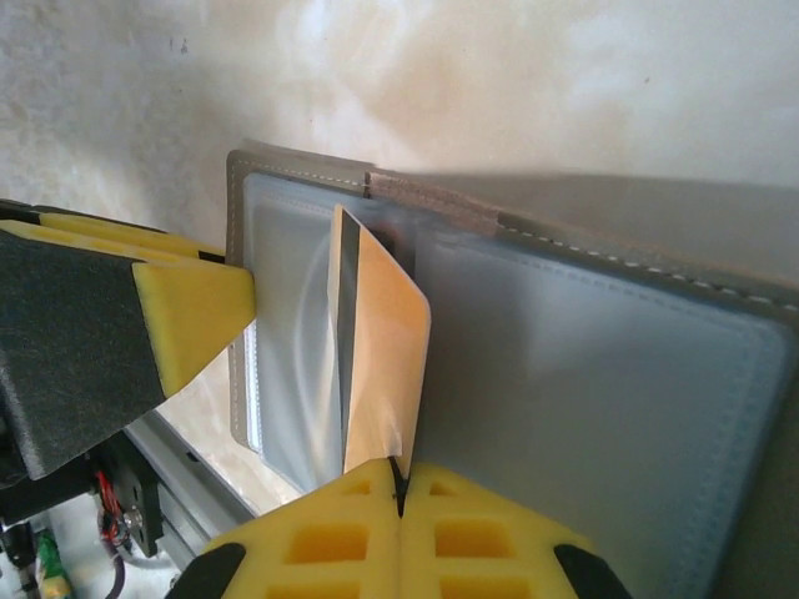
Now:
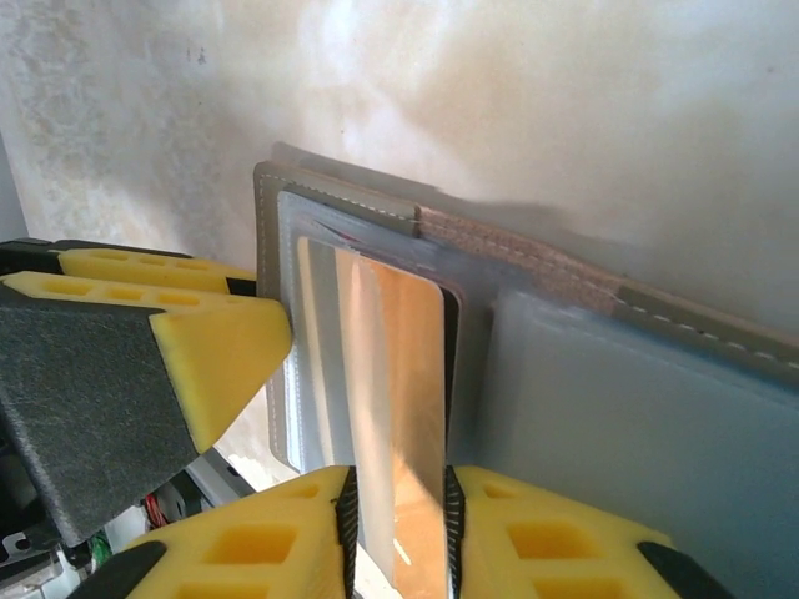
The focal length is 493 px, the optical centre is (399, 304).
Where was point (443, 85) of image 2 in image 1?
[400, 82]
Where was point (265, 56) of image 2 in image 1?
[244, 50]
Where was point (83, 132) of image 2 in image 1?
[57, 117]
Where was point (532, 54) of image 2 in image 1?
[472, 58]
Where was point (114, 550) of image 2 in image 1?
[61, 551]
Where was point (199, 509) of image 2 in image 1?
[156, 496]
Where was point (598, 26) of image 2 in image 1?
[523, 38]
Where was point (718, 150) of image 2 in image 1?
[610, 141]
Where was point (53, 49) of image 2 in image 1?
[30, 33]
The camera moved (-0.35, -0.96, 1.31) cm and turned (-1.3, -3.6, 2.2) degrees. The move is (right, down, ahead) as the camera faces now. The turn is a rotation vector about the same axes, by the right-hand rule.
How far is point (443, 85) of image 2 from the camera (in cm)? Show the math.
In image 1: (400, 82)
Lens distortion: small
With the camera's turn undone = (400, 82) rotated by (1.3, 3.6, -2.2) degrees = (422, 68)
Parallax in x = 422 − 443 = -21 px
Pixels from centre = 422 − 399 = 23 px
Depth = (focal length × move right − pixels from centre × move ahead) / parallax = (493 × (-0.35) − 23 × 1.31) / (-21) = (-172.55 − 30.13) / (-21) = -202.68 / (-21) = 9.7 cm
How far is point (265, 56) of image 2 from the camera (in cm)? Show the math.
In image 1: (244, 50)
Lens distortion: small
With the camera's turn undone = (244, 50) rotated by (1.3, 3.6, -2.2) degrees = (266, 46)
Parallax in y = 46 − 56 = -10 px
Pixels from centre = 46 − 304 = -258 px
Depth = (focal length × move down − pixels from centre × move ahead) / parallax = (493 × (-0.96) − (-258) × 1.31) / (-10) = (-473.28 − (-337.98)) / (-10) = -135.3 / (-10) = 13.5 cm
